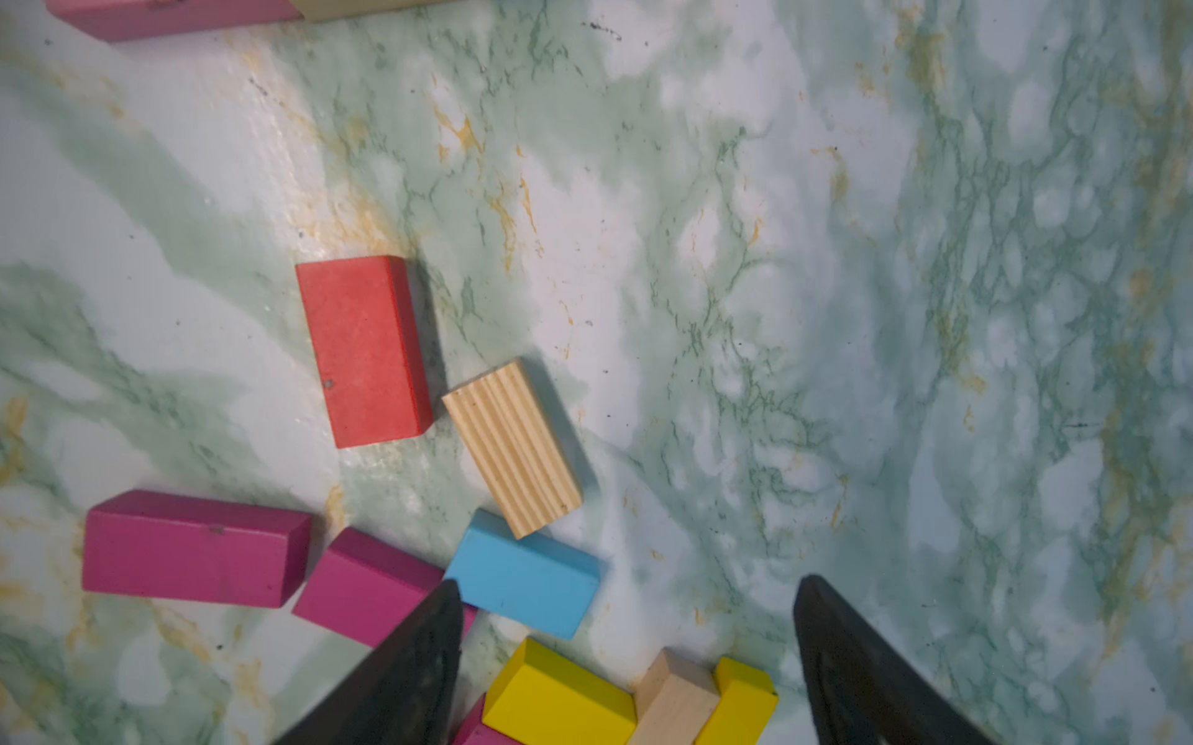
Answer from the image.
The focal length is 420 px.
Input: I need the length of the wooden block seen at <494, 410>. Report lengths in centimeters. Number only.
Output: 5.9
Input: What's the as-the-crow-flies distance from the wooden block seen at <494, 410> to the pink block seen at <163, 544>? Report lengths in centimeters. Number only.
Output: 11.6
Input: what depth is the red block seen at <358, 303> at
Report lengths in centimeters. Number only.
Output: 14.0
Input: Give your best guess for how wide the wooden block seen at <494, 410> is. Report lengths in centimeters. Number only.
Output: 3.0
